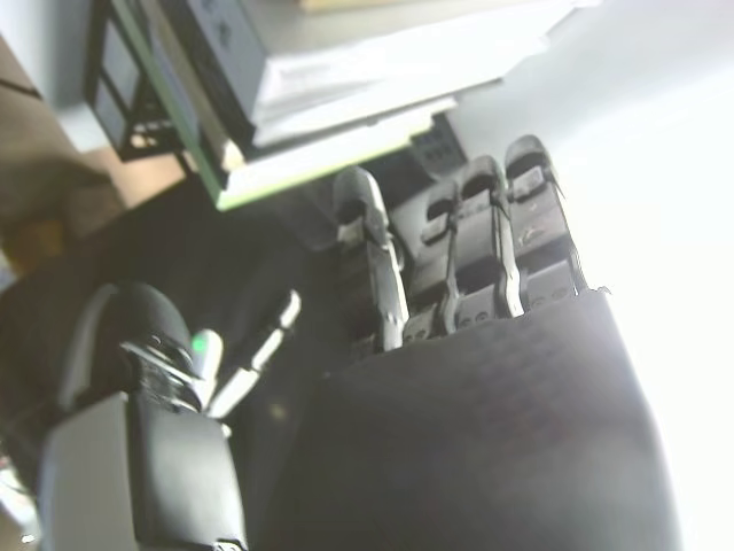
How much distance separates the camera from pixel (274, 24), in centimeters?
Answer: About 11.3 cm.
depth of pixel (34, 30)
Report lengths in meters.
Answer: About 0.331 m.
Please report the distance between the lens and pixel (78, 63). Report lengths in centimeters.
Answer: About 39.2 cm.
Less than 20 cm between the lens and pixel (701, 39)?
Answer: Nope.
